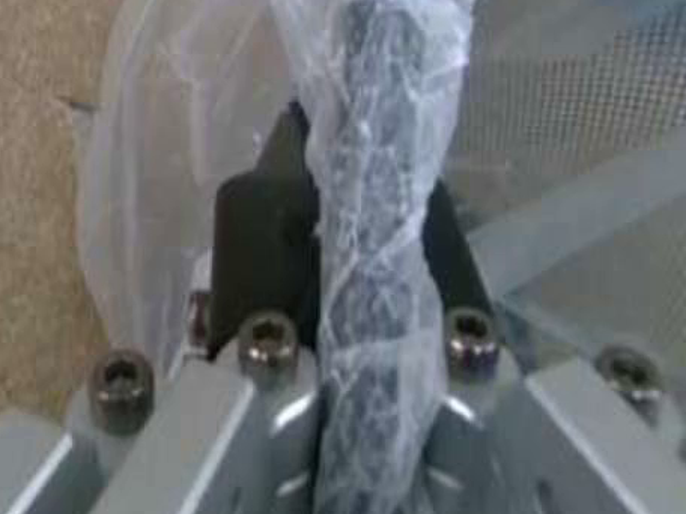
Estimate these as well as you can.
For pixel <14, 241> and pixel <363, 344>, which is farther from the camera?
Looks like pixel <14, 241>.

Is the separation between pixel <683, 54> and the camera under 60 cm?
Yes

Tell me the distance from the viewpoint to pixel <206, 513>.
Roughly 7.8 cm from the viewpoint.

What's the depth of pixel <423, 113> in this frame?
About 10.5 cm from the camera.

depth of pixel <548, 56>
I'd estimate 27.6 cm.

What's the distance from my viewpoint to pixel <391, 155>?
About 10.3 cm.

